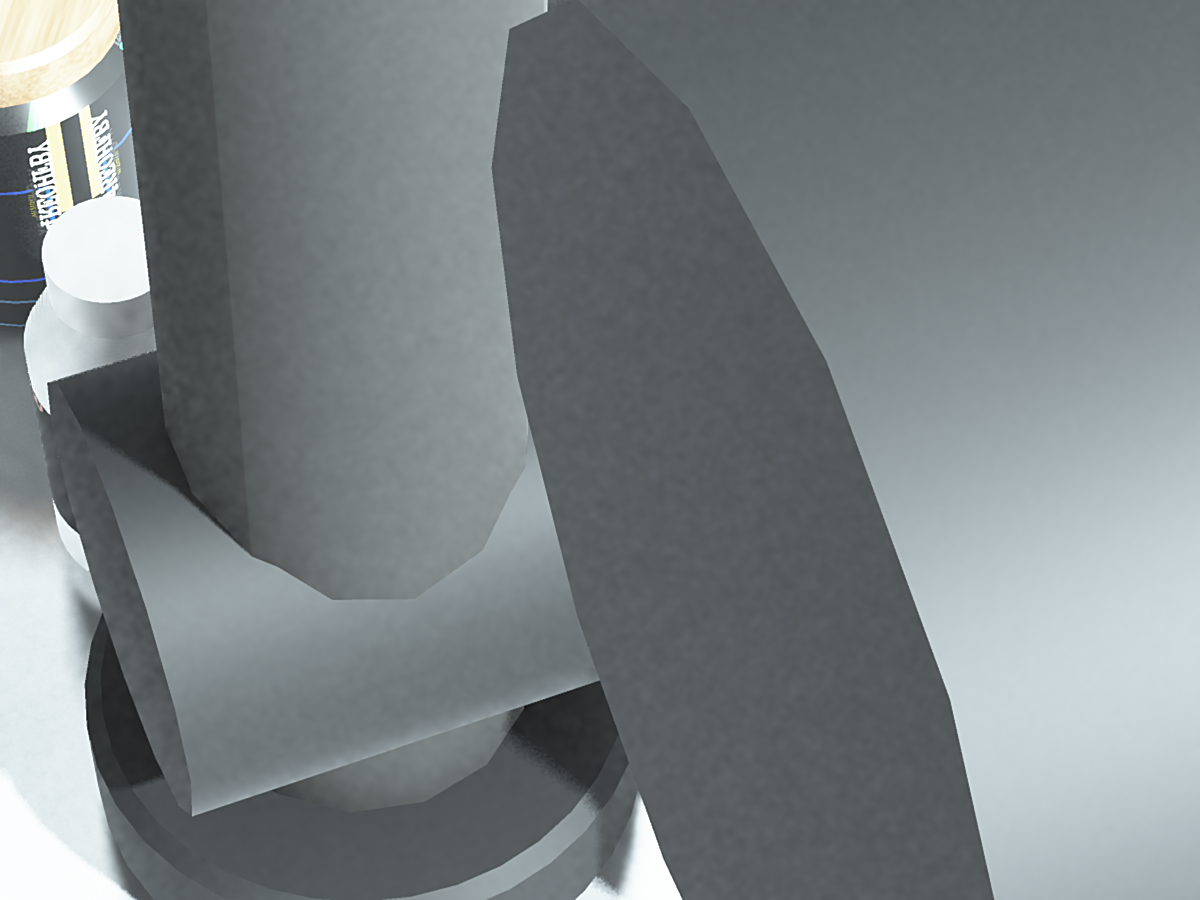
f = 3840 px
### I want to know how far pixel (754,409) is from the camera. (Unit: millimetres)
249 mm

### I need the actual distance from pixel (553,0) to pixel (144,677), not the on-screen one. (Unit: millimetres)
265 mm

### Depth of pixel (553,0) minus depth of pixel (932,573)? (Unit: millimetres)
767 mm

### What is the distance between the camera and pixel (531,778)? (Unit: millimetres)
848 mm

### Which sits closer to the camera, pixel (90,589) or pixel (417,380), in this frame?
pixel (417,380)

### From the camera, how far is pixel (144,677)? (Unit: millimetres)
805 mm

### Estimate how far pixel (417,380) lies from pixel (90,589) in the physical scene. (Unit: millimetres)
235 mm

